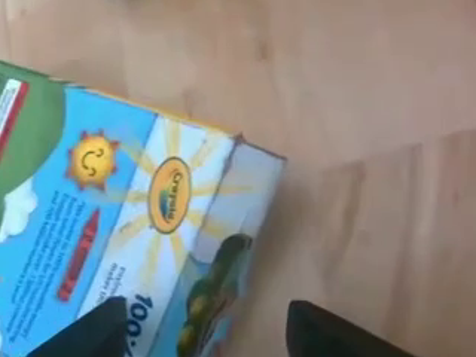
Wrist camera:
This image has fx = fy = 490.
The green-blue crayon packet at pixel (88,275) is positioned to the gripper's left.
